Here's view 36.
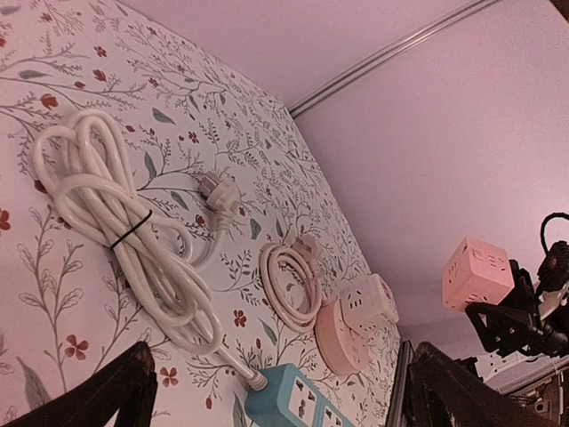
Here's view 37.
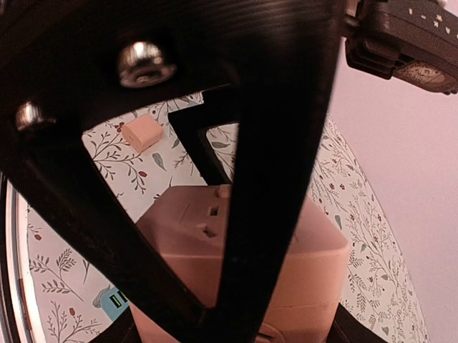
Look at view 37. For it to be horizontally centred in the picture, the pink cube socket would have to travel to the right.
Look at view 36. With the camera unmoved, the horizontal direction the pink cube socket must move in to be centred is left.
